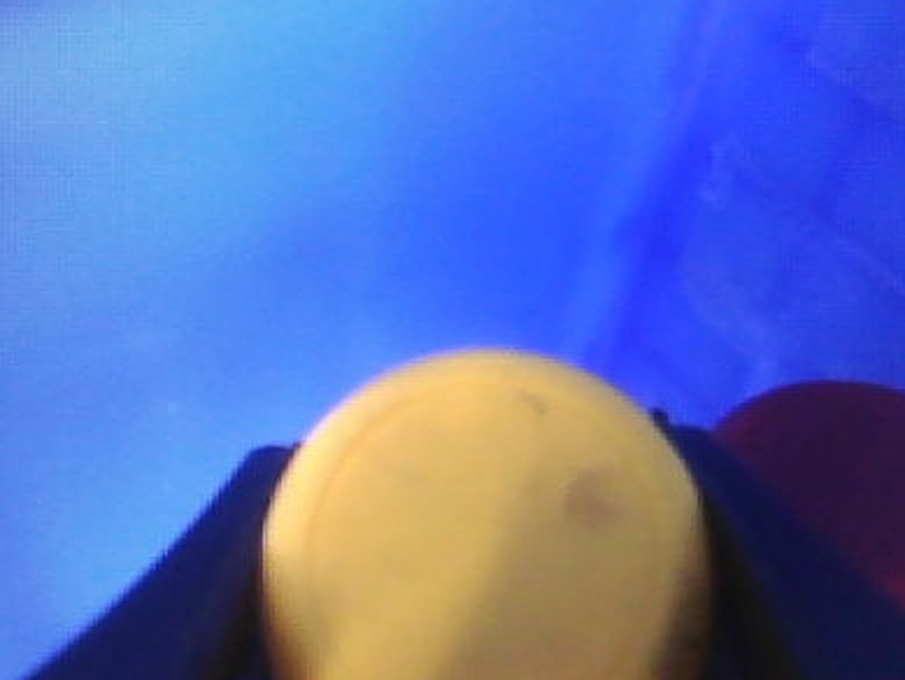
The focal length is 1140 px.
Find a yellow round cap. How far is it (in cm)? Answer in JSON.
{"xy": [489, 590], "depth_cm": 8.8}
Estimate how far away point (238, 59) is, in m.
0.106
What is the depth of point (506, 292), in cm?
16.0
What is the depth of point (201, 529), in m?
0.094
